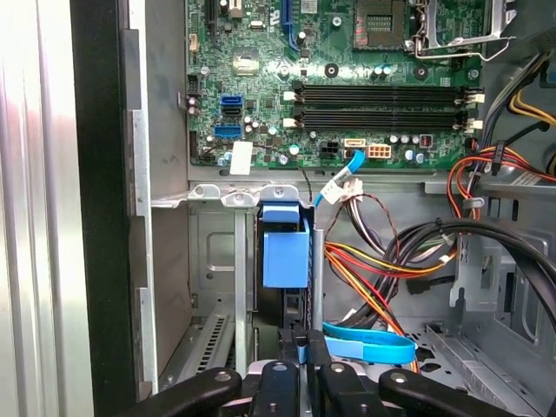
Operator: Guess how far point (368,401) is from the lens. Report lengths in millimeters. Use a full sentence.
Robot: The distance from the camera to point (368,401) is 89 mm.
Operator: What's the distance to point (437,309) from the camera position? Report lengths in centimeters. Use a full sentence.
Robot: Measured from the camera, point (437,309) is 32.4 cm away.
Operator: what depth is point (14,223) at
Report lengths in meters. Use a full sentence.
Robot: The range from the camera to point (14,223) is 0.319 m.
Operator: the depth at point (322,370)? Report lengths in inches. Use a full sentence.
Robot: The estimated depth of point (322,370) from the camera is 4.4 in.
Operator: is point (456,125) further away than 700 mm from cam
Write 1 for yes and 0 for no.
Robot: 0
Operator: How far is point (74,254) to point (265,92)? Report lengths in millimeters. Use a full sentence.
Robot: distance from point (74,254) to point (265,92) is roughly 234 mm
